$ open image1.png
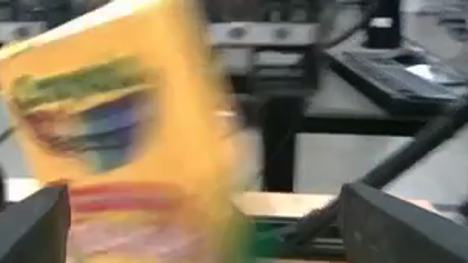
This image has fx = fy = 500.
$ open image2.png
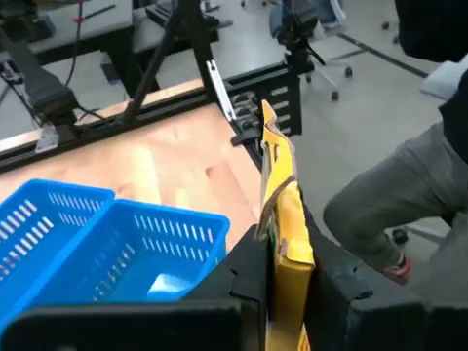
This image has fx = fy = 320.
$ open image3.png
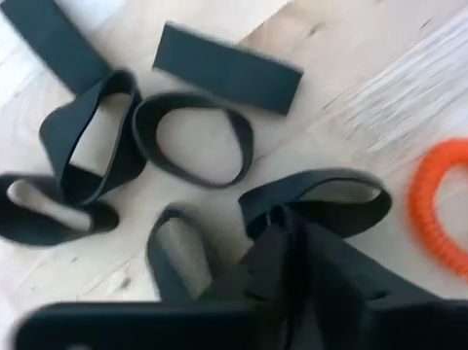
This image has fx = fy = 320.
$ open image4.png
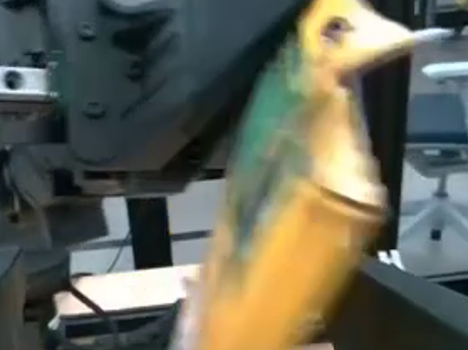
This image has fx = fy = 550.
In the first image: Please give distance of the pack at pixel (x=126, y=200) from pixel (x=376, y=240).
Roughly 6.6 centimeters.
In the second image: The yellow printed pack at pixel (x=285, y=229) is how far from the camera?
Depth: 8.4 centimeters.
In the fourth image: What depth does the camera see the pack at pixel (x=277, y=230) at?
I'd estimate 9.0 centimeters.
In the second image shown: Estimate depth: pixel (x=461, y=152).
Looks like 60.0 centimeters.
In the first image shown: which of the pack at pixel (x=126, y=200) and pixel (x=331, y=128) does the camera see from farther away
Pixel (x=331, y=128) is more distant.
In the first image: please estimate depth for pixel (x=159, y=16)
Depth: 11.1 centimeters.
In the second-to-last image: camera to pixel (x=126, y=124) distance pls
That's 12.6 centimeters.
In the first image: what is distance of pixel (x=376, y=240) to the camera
Pixel (x=376, y=240) sits about 9.8 centimeters away.
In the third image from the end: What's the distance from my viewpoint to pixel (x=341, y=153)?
182.0 centimeters, roughly.
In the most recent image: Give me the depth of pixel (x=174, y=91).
The camera is 14.2 centimeters from pixel (x=174, y=91).
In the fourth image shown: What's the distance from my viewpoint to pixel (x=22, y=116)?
16.4 centimeters or so.
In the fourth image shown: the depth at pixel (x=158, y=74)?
Approximately 14.8 centimeters.
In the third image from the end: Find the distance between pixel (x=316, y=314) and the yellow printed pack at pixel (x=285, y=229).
About 2.2 centimeters apart.
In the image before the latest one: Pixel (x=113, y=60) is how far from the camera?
The camera is 14.6 centimeters from pixel (x=113, y=60).
